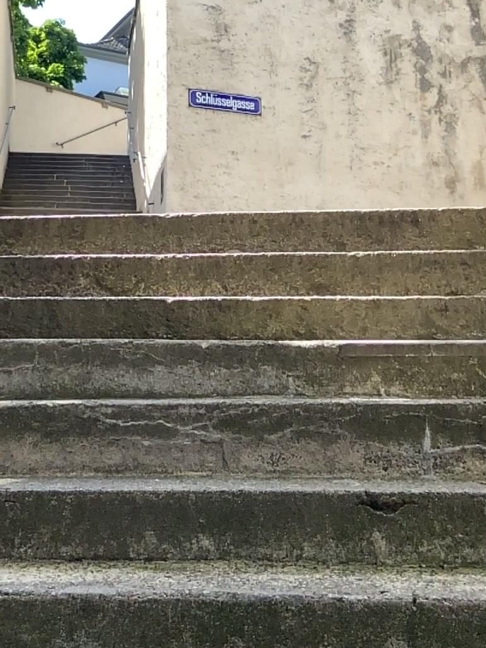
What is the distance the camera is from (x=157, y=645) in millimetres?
1744

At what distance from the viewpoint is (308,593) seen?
1.85 m

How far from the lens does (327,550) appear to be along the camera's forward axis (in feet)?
6.52

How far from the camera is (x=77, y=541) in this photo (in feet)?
6.60

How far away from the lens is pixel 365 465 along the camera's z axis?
223 cm

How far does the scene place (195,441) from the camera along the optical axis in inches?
91.6

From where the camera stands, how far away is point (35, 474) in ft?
7.16

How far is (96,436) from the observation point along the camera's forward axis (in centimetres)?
235
